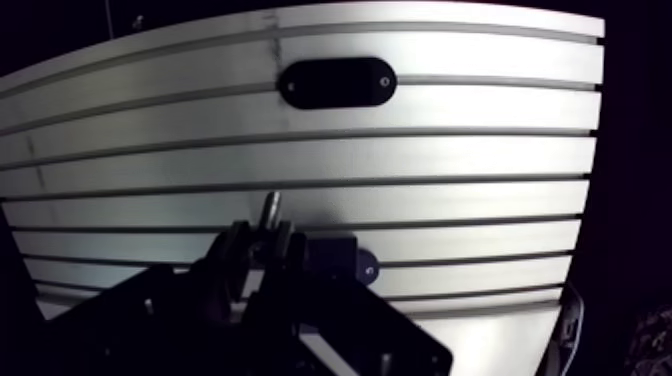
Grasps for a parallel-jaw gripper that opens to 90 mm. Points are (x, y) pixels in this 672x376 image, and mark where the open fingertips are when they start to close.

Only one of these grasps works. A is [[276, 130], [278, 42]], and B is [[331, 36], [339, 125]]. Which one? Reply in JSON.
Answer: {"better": "B", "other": "slips"}

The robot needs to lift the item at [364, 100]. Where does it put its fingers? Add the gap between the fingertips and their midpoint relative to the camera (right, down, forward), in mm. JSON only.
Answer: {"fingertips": [[329, 40], [350, 122]], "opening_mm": 78, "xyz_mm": [7, -105, 333]}

